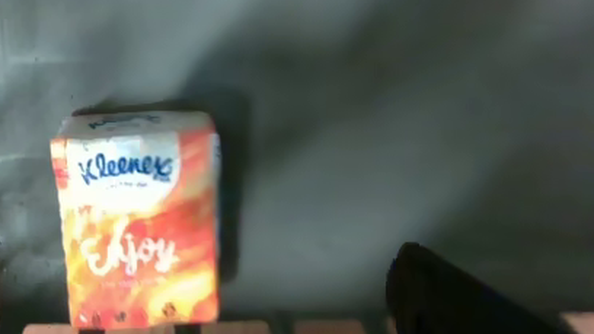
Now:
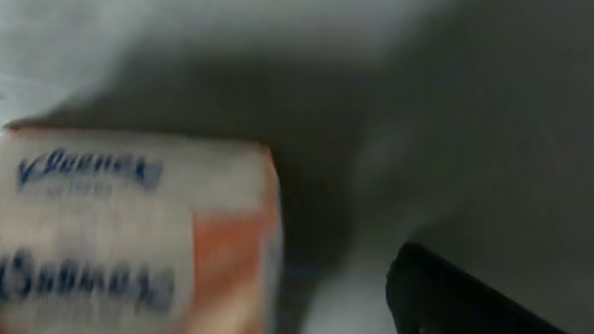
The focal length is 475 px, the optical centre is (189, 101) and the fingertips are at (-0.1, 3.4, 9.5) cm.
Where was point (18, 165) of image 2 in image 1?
[88, 124]
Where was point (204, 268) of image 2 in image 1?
[182, 155]
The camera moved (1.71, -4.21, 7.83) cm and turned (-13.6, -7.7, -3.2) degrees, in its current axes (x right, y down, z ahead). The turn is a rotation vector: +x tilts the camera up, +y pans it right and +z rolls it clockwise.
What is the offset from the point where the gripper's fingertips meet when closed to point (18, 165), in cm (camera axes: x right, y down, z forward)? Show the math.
Same point in image 1: (88, 124)
Lens distortion: small
Without the rotation = (88, 124) rotated by (13.6, 7.7, 3.2) degrees = (154, 7)
Shift in y = 7 - 165 = -158 px
Pixels from centre = 7 - 101 = -94 px
Depth = (focal length · move down - pixels from centre · move ahead) / shift = (475 · (-4.21) - (-94) · 7.83) / (-158) = (-1999.75 - (-736.02)) / (-158) = -1263.73 / (-158) = 8.0 cm
Right of the camera = (x - centre x) · depth / focal length = (18 - 189) · 8.0 / 475 = -2.9 cm
Down from the camera = (y - centre y) · depth / focal length = (165 - 101) · 8.0 / 475 = 1.1 cm
From the fingertips = (right, down, depth) - fingertips = (-2.9, 1.1, 8.0) - (-0.1, 3.4, 9.5) = (-2.8, -2.3, -1.5) cm
Would closing now pinch that exact spot? no
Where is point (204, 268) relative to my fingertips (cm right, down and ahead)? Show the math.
Same point in image 1: (182, 155)
Lens distortion: small
Without the rotation = (182, 155) rotated by (13.6, 7.7, 3.2) degrees = (247, 43)
Shift in y = 43 - 268 = -225 px
Pixels from centre = 43 - 101 = -58 px
Depth = (focal length · move down - pixels from centre · move ahead) / shift = (475 · (-4.21) - (-58) · 7.83) / (-225) = (-1999.75 - (-454.14)) / (-225) = -1545.61 / (-225) = 6.9 cm
Right of the camera = (x - centre x) · depth / focal length = (204 - 189) · 6.9 / 475 = 0.2 cm
Down from the camera = (y - centre y) · depth / focal length = (268 - 101) · 6.9 / 475 = 2.4 cm
From the fingertips = (right, down, depth) - fingertips = (0.2, 2.4, 6.9) - (-0.1, 3.4, 9.5) = (0.3, -1.0, -2.6) cm
Would closing now pinch that exact spot? no
